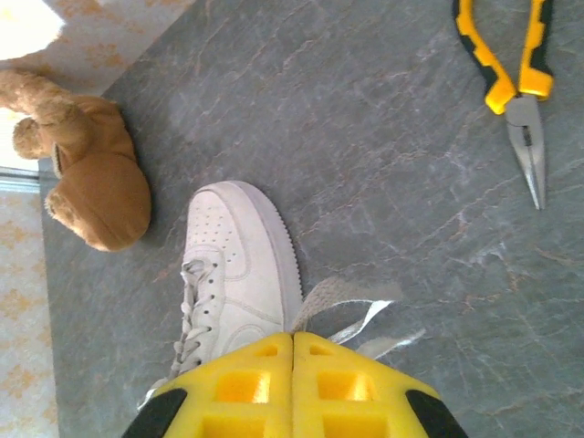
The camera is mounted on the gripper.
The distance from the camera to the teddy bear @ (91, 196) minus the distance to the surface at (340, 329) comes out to 120 mm.
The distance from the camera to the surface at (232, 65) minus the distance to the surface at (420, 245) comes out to 126 mm.
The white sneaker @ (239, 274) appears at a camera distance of 301 mm.
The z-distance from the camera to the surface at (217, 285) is 297 mm.
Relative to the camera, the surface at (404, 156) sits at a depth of 273 mm.
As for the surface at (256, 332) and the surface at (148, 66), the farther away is the surface at (148, 66).
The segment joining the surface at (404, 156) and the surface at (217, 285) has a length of 183 mm.
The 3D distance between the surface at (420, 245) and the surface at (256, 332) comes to 144 mm.
